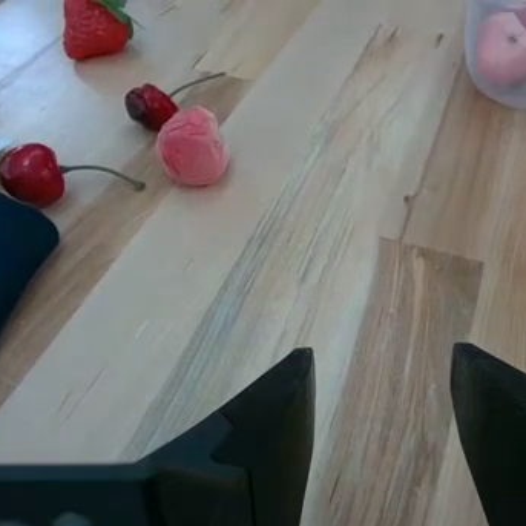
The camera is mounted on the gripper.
[request] To push the pink ball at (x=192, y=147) closer to the strawberry at (x=89, y=23), which way in the camera image should the gripper shove it, right or left?
[reply] left
[request] Would the claim 'the strawberry at (x=89, y=23) sits to the left of the pink ball from the camera's view' be a mistake?
[reply] no
